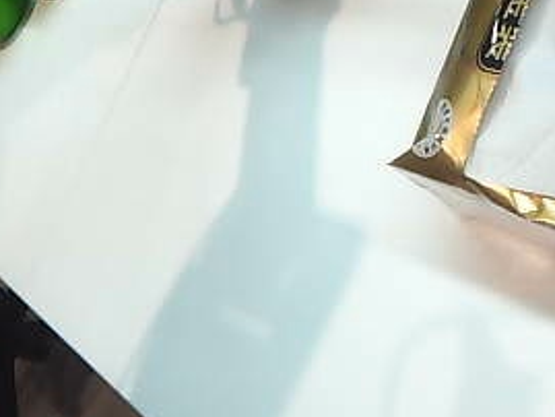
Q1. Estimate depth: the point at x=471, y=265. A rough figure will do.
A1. 0.41 meters

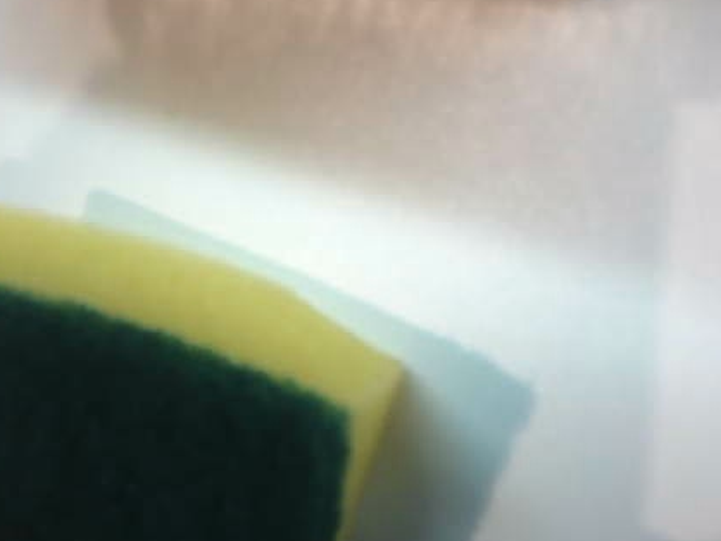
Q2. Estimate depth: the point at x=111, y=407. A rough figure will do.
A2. 0.09 meters

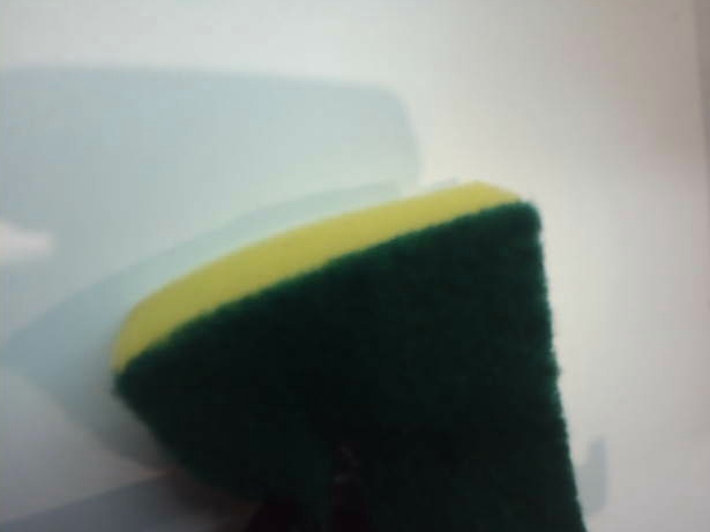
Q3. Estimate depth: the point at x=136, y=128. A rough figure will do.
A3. 0.09 meters

